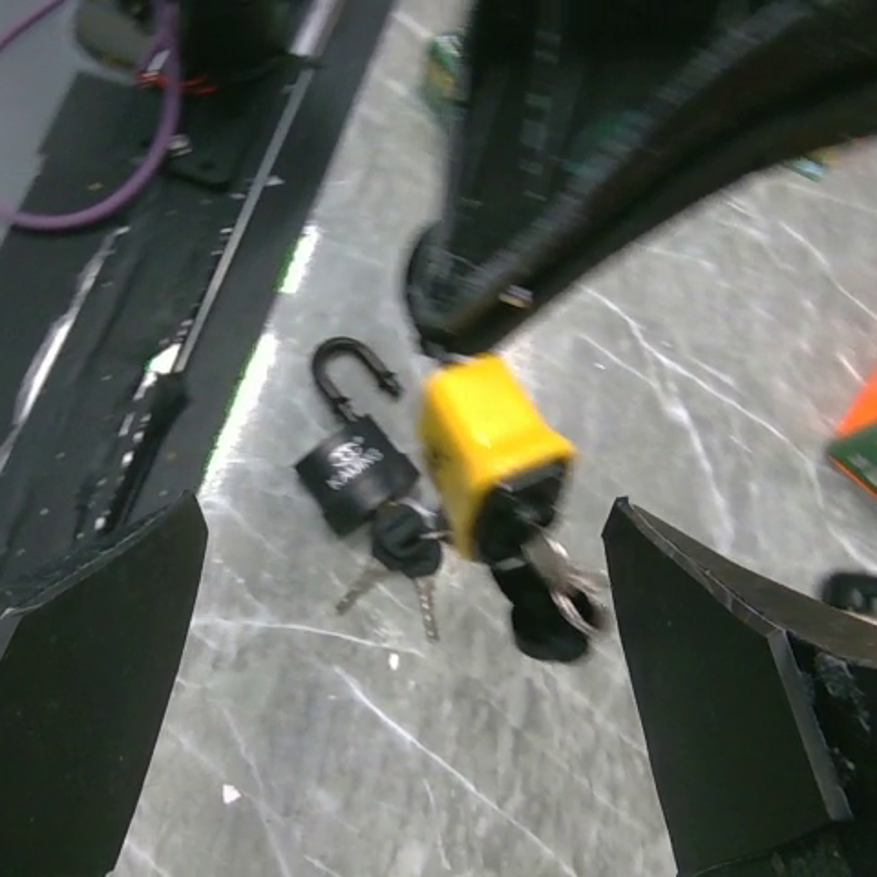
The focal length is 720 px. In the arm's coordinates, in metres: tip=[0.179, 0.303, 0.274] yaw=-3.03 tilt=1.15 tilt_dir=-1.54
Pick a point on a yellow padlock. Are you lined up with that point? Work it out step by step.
Yellow padlock: at (499, 464)
Spot straight below the gripper: (343, 591)
Error right in the picture ≈ 0.023 m
Error up in the picture ≈ 0.015 m
Picture right, in the arm's axes = (cos(yaw), sin(yaw)) = (cos(-3.03), sin(-3.03)) = (-0.994, -0.111)
Picture up, in the arm's axes = (-sin(yaw), cos(yaw)) = (0.111, -0.994)
Move = error right · picture right + error up · picture up = 0.023 · (-0.994, -0.111) + 0.015 · (0.111, -0.994) = (-0.021, -0.017) m
Goal = tip + move = (0.179, 0.303) + (-0.021, -0.017) = (0.158, 0.286) m
Length of the move = √((-0.021)² + (-0.017)²) = 0.027 m
Lined up (within 0.02 m)? 0.027 ≥ 0.02, so no
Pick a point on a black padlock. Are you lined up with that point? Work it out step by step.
Black padlock: at (353, 474)
Spot straight below the gripper: (343, 591)
Error right in the picture ≈ 0.003 m
Error up in the picture ≈ 0.061 m
Picture right, in the arm's axes = (cos(yaw), sin(yaw)) = (cos(-3.03), sin(-3.03)) = (-0.994, -0.111)
Picture up, in the arm's axes = (-sin(yaw), cos(yaw)) = (0.111, -0.994)
Move = error right · picture right + error up · picture up = 0.003 · (-0.994, -0.111) + 0.061 · (0.111, -0.994) = (0.004, -0.061) m
Goal = tip + move = (0.179, 0.303) + (0.004, -0.061) = (0.183, 0.242) m
Length of the move = √(0.004² + (-0.061)²) = 0.061 m
Lined up (within 0.02 m)? 0.061 ≥ 0.02, so no
